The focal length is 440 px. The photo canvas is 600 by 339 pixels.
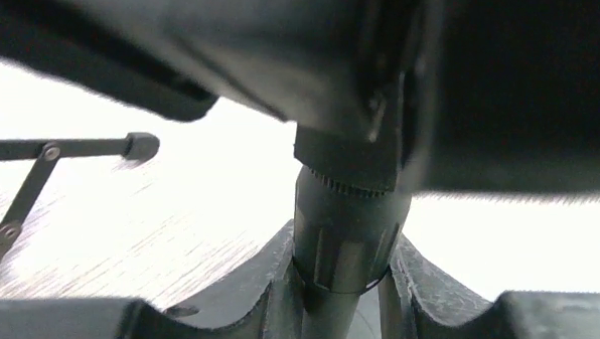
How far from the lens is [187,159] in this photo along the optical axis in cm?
26.8

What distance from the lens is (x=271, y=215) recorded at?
0.813 feet

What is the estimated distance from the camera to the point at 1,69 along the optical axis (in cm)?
30.3

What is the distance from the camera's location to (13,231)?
210 millimetres

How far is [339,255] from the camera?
0.098 m

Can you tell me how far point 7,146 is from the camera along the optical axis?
191mm

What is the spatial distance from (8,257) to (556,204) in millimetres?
310

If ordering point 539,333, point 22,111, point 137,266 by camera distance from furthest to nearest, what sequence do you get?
point 22,111 → point 137,266 → point 539,333

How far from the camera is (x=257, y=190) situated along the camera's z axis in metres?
0.257

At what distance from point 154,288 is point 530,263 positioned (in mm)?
205

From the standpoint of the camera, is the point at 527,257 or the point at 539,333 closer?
the point at 539,333

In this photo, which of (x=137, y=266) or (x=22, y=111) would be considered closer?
(x=137, y=266)

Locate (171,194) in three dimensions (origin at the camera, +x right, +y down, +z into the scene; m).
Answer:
(-0.071, 0.014, 0.252)

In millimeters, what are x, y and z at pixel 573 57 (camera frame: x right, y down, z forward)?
(26, -11, 39)

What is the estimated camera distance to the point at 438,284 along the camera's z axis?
87 mm

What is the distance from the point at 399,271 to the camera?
0.314 ft

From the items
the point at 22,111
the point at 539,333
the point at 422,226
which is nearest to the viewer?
the point at 539,333

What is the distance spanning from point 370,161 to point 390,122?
0.043 feet

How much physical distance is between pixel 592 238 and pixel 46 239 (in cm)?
31.0

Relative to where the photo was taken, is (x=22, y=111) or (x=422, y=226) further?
(x=22, y=111)

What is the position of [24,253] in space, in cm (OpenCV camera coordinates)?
(-13.3, 4.2, 22.6)

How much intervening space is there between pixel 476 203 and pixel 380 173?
21.2cm

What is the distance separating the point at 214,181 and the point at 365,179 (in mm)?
191
